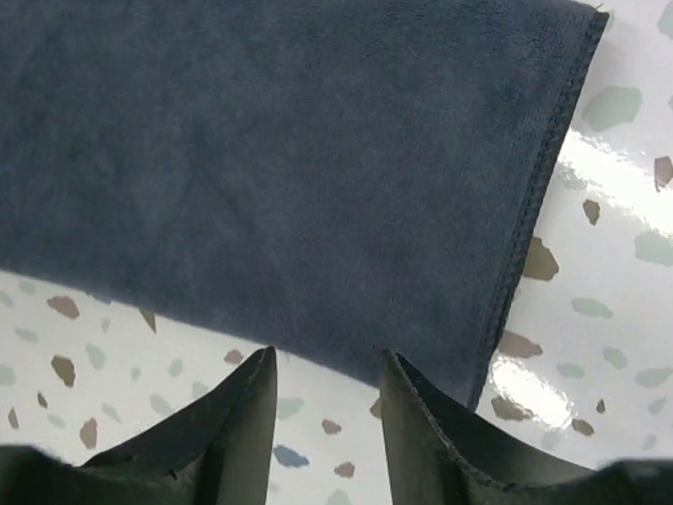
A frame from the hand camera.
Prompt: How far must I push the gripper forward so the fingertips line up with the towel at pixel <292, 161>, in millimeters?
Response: 115 mm.

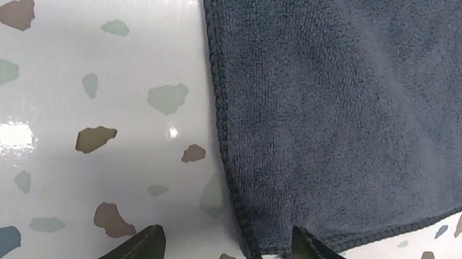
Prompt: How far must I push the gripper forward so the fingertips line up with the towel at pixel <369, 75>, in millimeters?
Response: 49 mm.

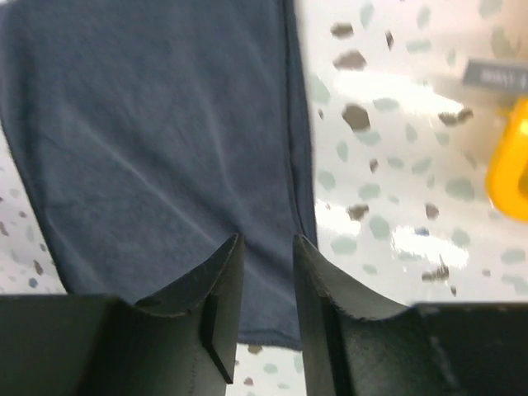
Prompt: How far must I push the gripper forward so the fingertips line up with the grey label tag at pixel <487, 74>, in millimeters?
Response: 61 mm.

